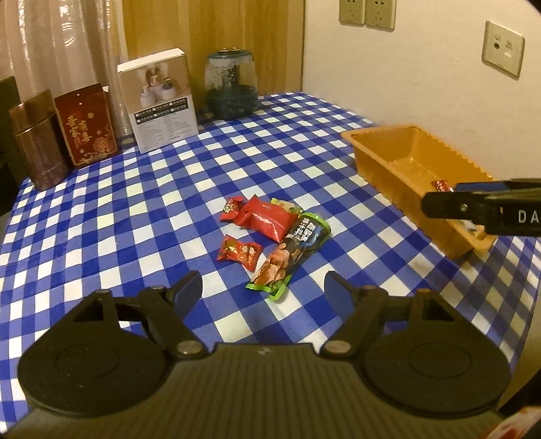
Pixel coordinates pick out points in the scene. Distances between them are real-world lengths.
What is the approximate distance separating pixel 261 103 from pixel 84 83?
1.598ft

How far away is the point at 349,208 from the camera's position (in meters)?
0.339

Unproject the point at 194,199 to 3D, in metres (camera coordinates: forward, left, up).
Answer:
(0.360, 0.101, 0.021)

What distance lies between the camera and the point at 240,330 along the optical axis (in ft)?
0.714

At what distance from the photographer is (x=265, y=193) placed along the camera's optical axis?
0.365m

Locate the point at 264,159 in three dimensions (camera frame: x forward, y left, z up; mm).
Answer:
(436, -1, 95)

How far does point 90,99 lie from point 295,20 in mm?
594

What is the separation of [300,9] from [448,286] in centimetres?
77.9

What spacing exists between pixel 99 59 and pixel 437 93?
75.9 centimetres

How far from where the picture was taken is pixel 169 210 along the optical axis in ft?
1.130

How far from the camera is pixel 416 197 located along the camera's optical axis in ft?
0.915

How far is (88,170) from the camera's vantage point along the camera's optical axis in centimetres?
43.2

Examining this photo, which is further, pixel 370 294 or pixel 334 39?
pixel 334 39

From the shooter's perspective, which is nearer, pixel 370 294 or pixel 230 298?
pixel 370 294

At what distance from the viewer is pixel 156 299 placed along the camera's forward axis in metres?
0.086

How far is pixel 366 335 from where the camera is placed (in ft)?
0.213

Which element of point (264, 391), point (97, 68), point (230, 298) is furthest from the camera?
point (97, 68)

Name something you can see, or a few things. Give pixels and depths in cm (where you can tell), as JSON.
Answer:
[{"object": "green-edged packet", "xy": [291, 253], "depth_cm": 25.6}, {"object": "table", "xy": [101, 236], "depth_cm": 30.0}, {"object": "orange tray", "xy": [382, 155]}]
